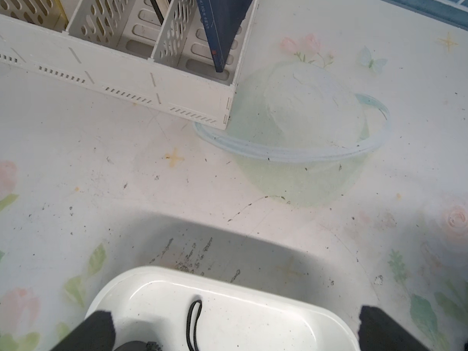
Q: How much do the fingers need to go left or right to get in line with the storage box @ (137, 59), in m? Reply in plain English.
A: To line the gripper up with the storage box @ (137, 59), it needs to move 0.090 metres to the left.
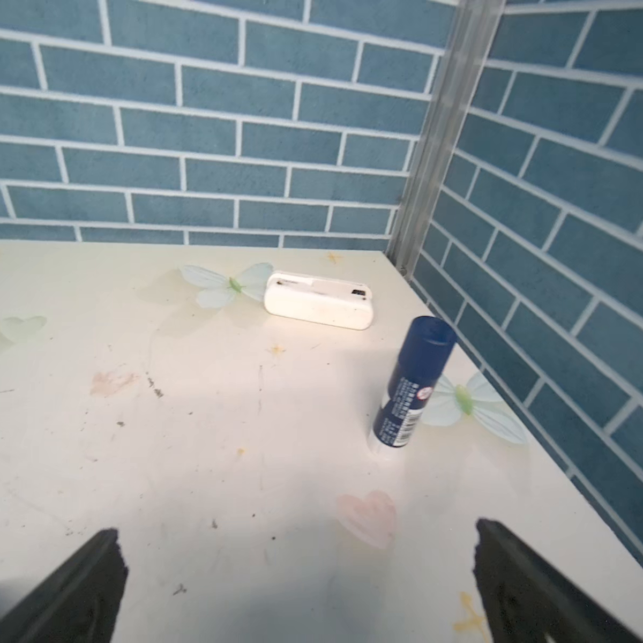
Q: How much do the fingers need to go left or right to get in line with the white case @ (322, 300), in m? Reply in plain English.
A: To line the gripper up with the white case, it needs to move 0.028 metres to the right.
